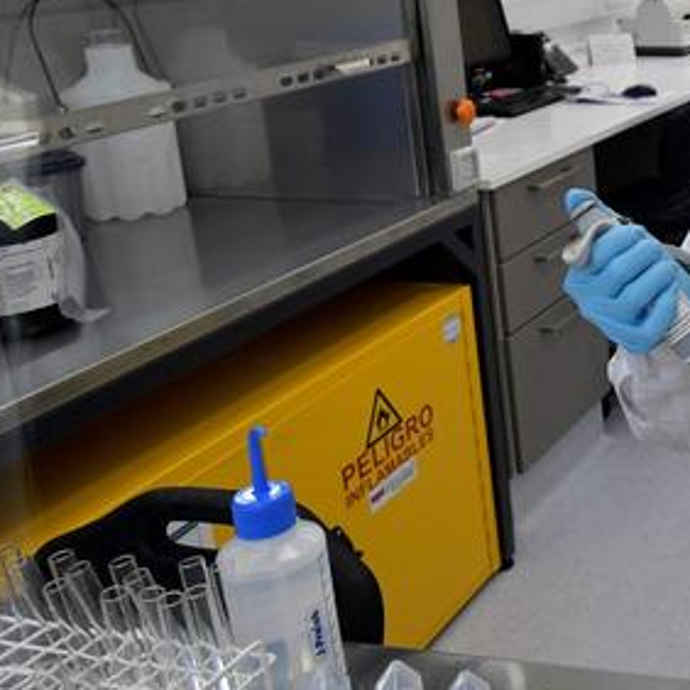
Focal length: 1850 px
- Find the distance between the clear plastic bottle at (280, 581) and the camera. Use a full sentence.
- The clear plastic bottle at (280, 581) appears at a camera distance of 1135 millimeters.
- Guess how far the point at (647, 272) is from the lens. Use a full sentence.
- From the viewpoint of this photo, the point at (647, 272) is 1306 millimeters away.
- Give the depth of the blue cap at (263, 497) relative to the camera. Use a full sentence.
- The scene depth at the blue cap at (263, 497) is 1115 millimeters.
